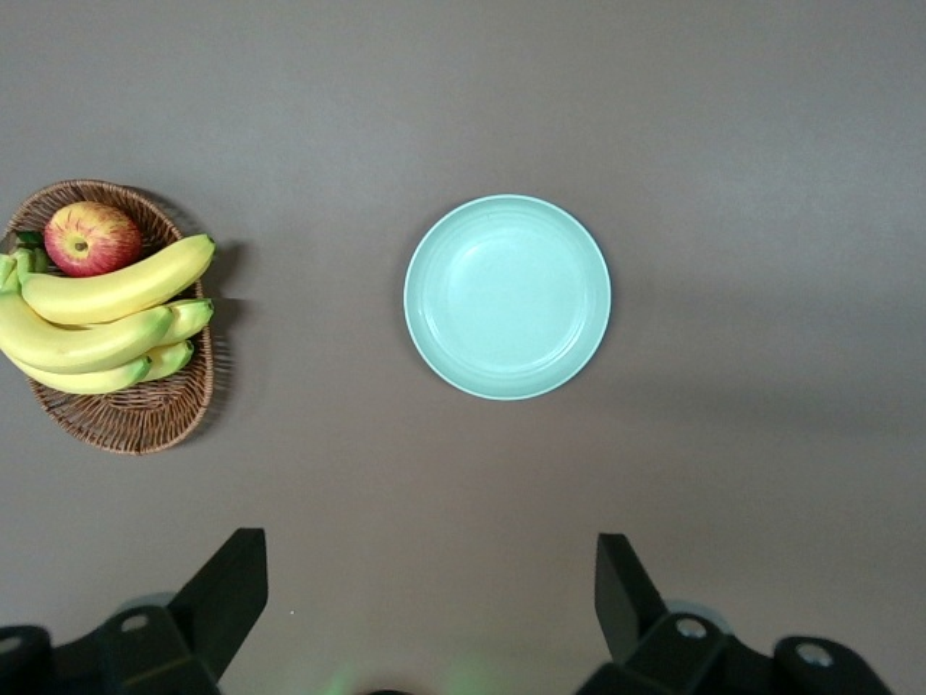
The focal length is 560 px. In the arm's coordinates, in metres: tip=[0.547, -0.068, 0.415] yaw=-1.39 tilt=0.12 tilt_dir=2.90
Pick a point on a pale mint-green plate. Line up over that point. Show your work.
Pale mint-green plate: at (507, 281)
Where the gripper would land: (477, 334)
Offset right in the picture ≈ 0.030 m
Offset up in the picture ≈ 0.053 m
Picture right, in the arm's axes = (cos(yaw), sin(yaw)) = (cos(-1.39), sin(-1.39)) = (0.180, -0.984)
Picture up, in the arm's axes = (-sin(yaw), cos(yaw)) = (0.984, 0.180)
Move = offset right × picture right + offset up × picture up = 0.030 × (0.180, -0.984) + 0.053 × (0.984, 0.180) = (0.058, -0.020) m
New position = tip + move = (0.547, -0.068) + (0.058, -0.020) = (0.605, -0.088) m
Length of the move = √(0.058² + (-0.020)²) = 0.061 m
Lined up before the move (within 0.02 m)? 0.061 ≥ 0.02, so no
